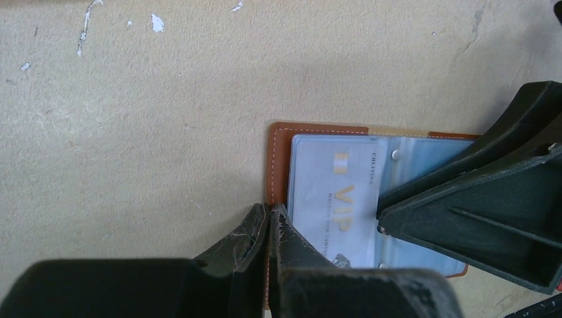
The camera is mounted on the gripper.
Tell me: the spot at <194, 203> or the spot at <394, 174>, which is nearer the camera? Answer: spot at <194, 203>
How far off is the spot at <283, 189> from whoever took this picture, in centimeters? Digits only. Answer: 15.4
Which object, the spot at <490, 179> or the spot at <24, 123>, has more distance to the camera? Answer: spot at <490, 179>
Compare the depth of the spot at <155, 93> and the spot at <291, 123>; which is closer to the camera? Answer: spot at <155, 93>
